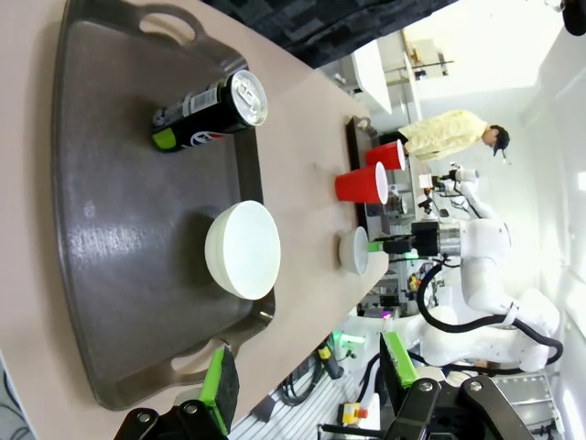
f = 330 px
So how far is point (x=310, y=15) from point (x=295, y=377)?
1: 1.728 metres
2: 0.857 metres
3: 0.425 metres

2: 0.857 metres

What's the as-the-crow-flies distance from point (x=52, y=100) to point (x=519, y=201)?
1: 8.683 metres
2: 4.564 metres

2: 4.564 metres

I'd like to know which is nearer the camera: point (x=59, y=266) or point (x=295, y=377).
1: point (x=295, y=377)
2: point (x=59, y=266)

2: point (x=59, y=266)

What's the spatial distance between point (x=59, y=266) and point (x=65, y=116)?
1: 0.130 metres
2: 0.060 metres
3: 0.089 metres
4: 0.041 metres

1: 0.130 metres

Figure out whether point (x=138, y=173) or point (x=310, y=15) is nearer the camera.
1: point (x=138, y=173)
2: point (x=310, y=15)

1: point (x=138, y=173)

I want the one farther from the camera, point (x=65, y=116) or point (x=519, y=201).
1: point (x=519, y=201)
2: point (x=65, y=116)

1: point (x=519, y=201)

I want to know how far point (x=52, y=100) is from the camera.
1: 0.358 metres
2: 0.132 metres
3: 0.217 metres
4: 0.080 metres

3: 0.217 metres

